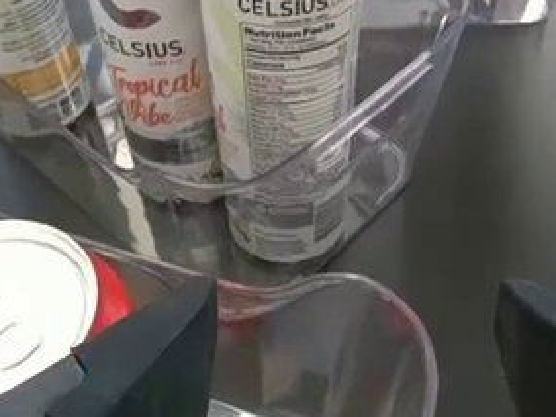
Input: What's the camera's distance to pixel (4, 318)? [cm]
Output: 15.2 centimetres
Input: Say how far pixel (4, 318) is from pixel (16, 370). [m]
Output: 0.015 metres
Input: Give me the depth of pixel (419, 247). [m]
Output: 0.321 metres
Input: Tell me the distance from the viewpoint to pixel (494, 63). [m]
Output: 0.418 metres
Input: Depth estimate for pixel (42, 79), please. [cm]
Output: 33.7 centimetres
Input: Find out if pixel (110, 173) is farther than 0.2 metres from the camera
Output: yes
